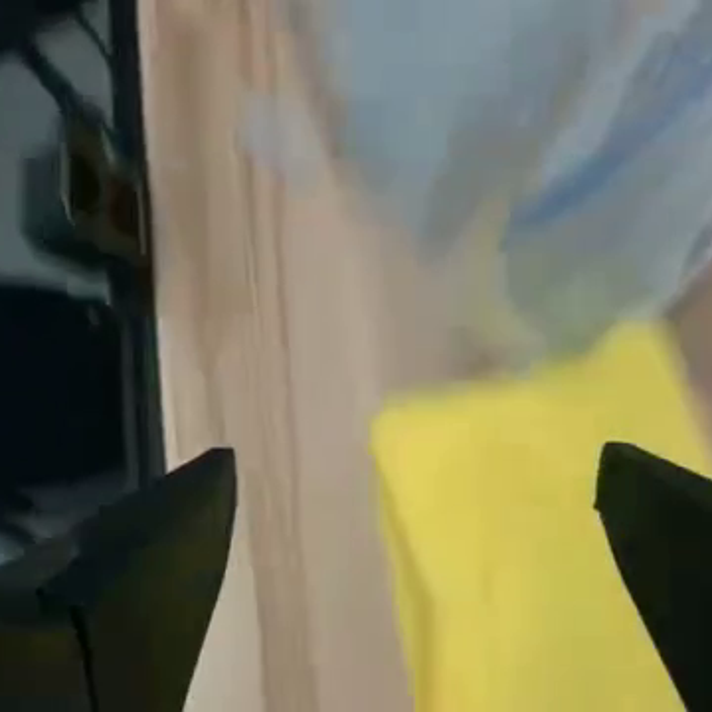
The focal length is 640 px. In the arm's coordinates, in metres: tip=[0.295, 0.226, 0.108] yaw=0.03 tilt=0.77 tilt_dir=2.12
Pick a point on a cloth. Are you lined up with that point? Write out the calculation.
Cloth: pixel (531, 517)
Spot straight below the gripper: (536, 506)
Gap right in the image ≈ -0.002 m
Gap up in the image ≈ -0.004 m
Image right, in the arm's axes = (cos(yaw), sin(yaw)) = (cos(0.03), sin(0.03)) = (1.000, 0.030)
Image up, in the arm's axes = (-sin(yaw), cos(yaw)) = (-0.030, 1.000)
Move = gap right × image right + gap up × image up = -0.002 × (1.000, 0.030) + (-0.004) × (-0.030, 1.000) = (-0.002, -0.004) m
New position = tip + move = (0.295, 0.226) + (-0.002, -0.004) = (0.293, 0.222) m
Distance to move = √((-0.002)² + (-0.004)²) = 0.004 m
Lined up (within 0.02 m)? 0.004 < 0.02, so yes
